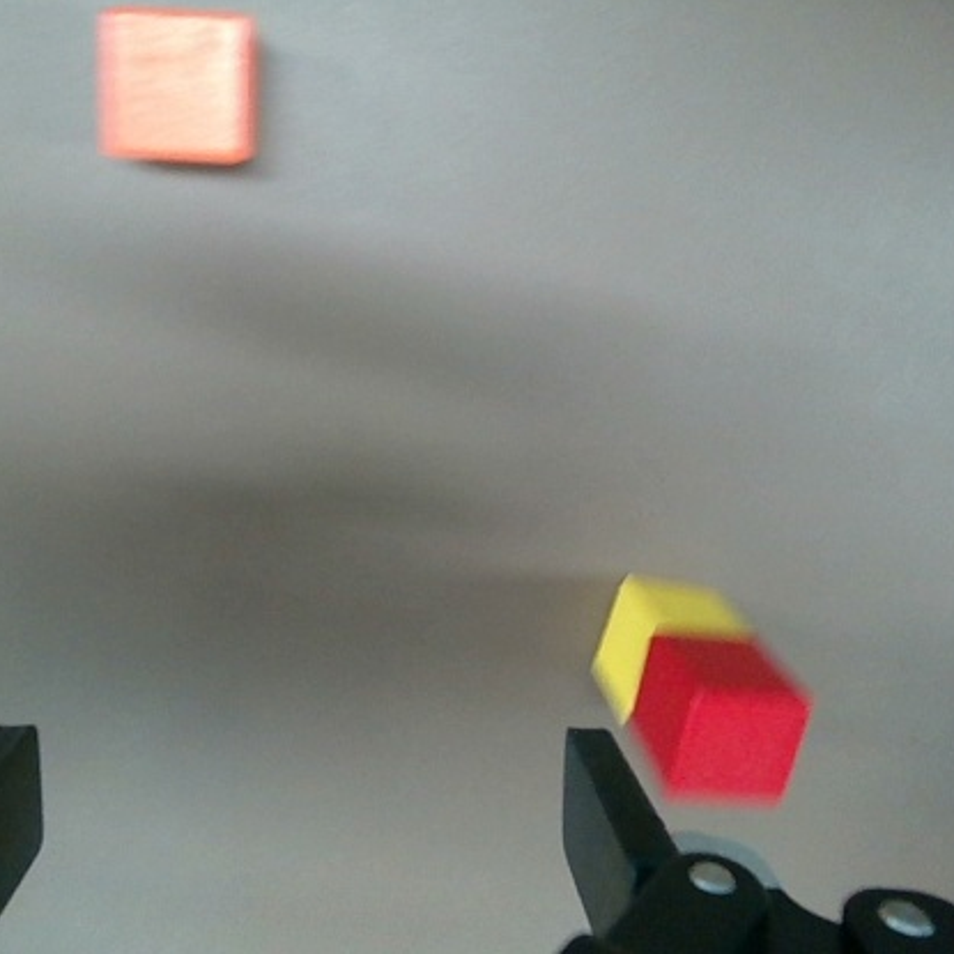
| gripper tip distance to the orange-red cube at (x=178, y=70) | 9.5 in. |
| the yellow block at (x=654, y=608) approach-axis distance ahead of gripper | 9.5 in. |
| the red block at (x=718, y=718) from gripper fingertips | 9.2 in. |
| the yellow block at (x=654, y=608) left/right of gripper | Right. |
